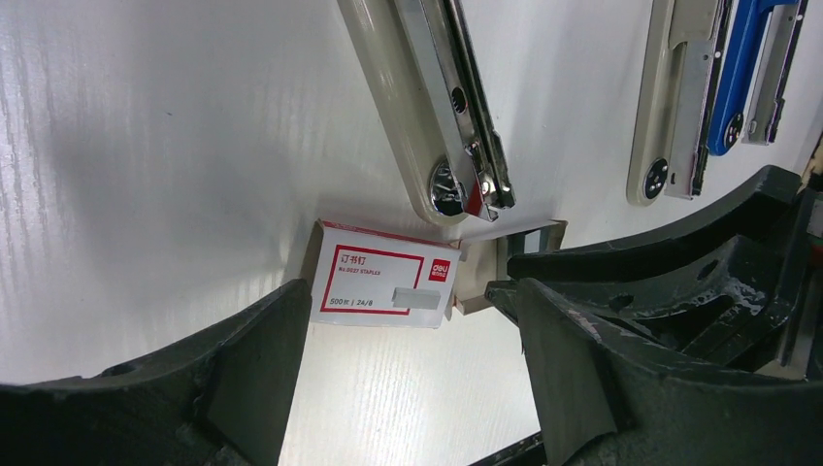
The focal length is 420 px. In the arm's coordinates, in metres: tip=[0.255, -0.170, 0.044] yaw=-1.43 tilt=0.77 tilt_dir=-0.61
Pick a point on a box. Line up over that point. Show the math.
Box: at (378, 274)
Going straight down, the gripper lands at: (379, 263)
Gap right in the picture: about 0.000 m
Gap up in the picture: about -0.004 m
Picture right, in the arm's axes = (cos(yaw), sin(yaw)) = (cos(-1.43), sin(-1.43)) = (0.140, -0.990)
Picture up, in the arm's axes = (-sin(yaw), cos(yaw)) = (0.990, 0.140)
Move = gap right * picture right + gap up * picture up = 0.000 * (0.140, -0.990) + (-0.004) * (0.990, 0.140) = (-0.004, -0.001) m
Target = tip + move = (0.255, -0.170) + (-0.004, -0.001) = (0.251, -0.171) m
Distance to move = sqrt((-0.004)^2 + (-0.001)^2) = 0.004 m
Lined up before the move (within 0.02 m)? 0.004 < 0.02, so yes
